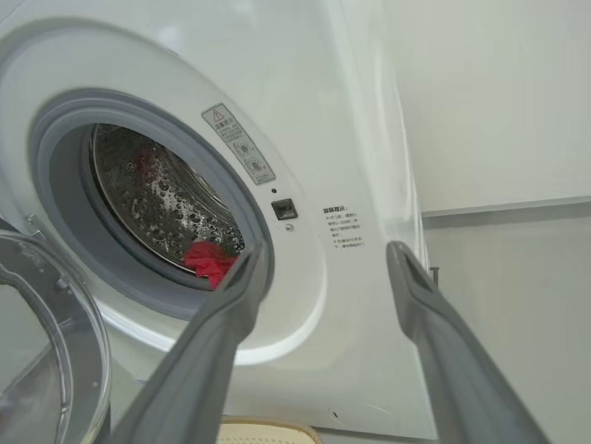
### How far does the camera sit from point x=153, y=311?
48.6cm

### Range to point x=436, y=117?
69.7cm

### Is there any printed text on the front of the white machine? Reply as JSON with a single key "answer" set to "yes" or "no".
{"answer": "yes"}

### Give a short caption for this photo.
Gripper facing an open washing machine

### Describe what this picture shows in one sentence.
A two-fingered grey gripper is in front of a white front-loading washing machine whose door is open, with a red cloth inside the metal drum.

